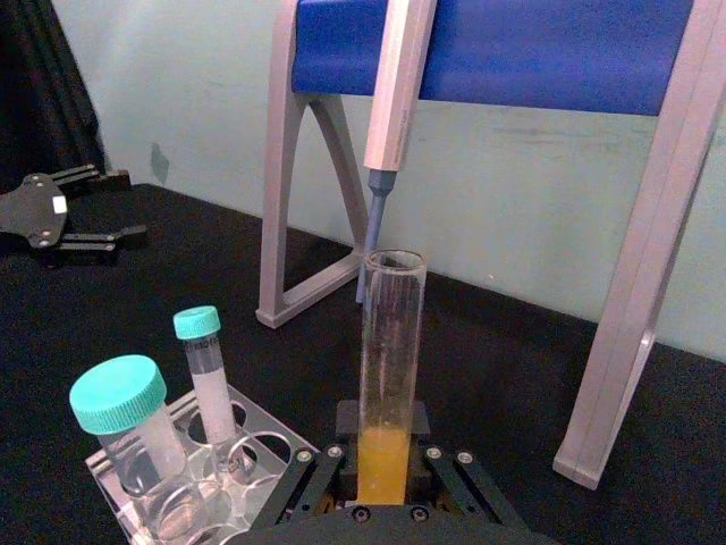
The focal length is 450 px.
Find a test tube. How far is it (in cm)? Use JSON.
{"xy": [387, 335], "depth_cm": 11.8}
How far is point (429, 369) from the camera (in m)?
0.36
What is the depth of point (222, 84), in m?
0.60
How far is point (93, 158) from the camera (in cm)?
91.8
